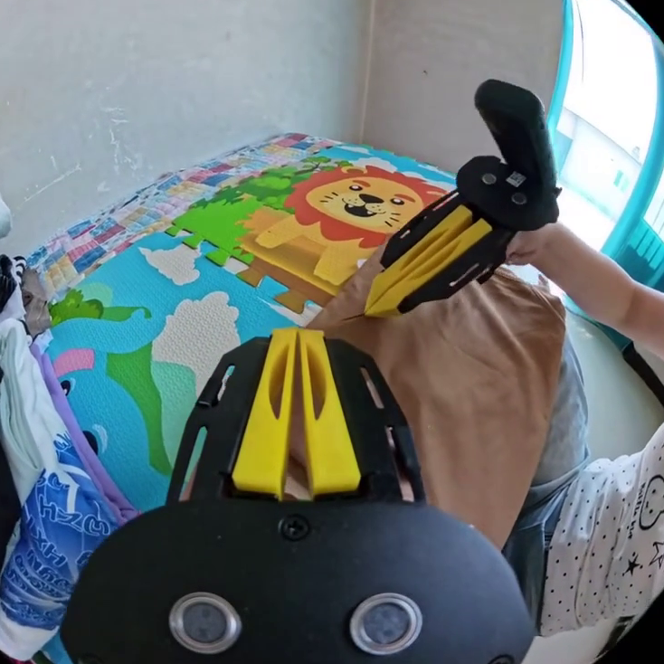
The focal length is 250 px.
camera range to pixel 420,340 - 33 cm
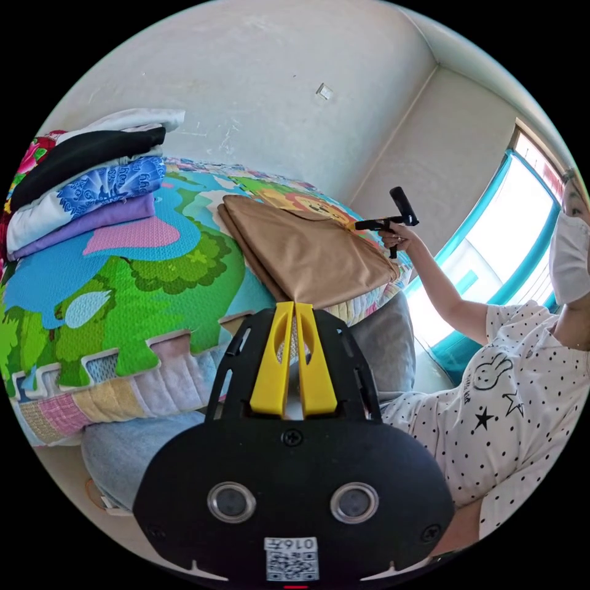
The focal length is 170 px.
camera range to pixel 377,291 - 54 cm
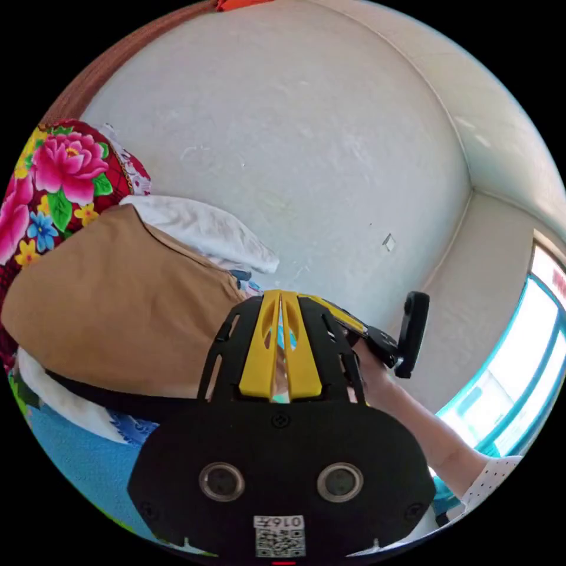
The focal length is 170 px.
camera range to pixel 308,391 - 6 cm
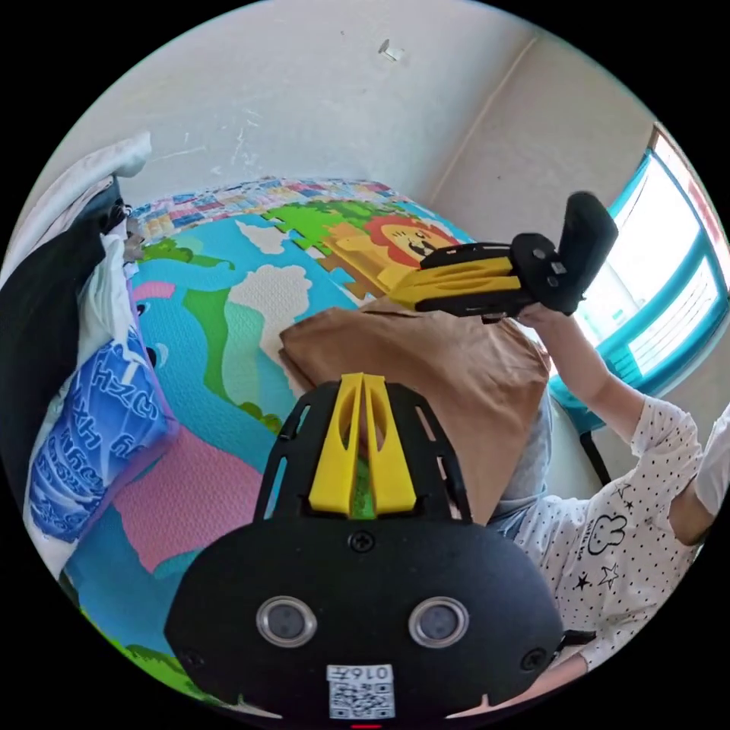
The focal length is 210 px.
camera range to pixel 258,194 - 54 cm
